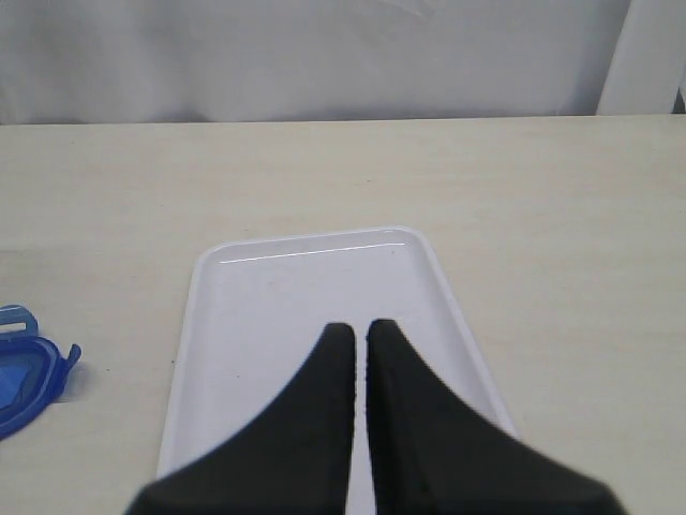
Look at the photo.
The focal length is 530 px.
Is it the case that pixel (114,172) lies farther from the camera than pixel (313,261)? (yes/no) yes
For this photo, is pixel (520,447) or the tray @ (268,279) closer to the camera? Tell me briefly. Pixel (520,447), by the look of it.
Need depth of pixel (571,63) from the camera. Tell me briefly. 61.2 cm.
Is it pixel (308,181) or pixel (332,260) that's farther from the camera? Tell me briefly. I'd go with pixel (308,181).
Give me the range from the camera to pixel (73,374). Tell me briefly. Approximately 34.5 cm.
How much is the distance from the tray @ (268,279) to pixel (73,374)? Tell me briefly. 14.7 cm or so.
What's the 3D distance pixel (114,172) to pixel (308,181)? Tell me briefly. 20.9 cm or so.
